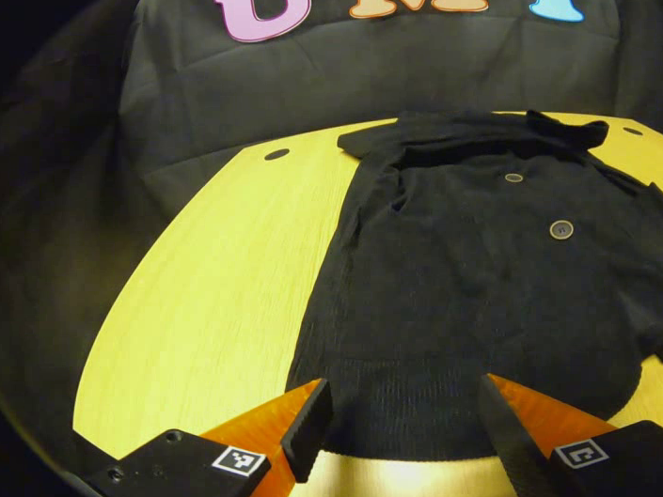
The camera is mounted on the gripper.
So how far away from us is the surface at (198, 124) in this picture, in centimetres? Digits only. 78.0
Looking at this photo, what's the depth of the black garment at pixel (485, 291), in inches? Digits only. 7.2
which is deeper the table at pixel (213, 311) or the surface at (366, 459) table at pixel (213, 311)
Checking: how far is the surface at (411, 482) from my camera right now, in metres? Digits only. 0.105
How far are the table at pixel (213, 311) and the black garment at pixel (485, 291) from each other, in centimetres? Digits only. 22.5
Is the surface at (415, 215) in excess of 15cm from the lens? Yep.
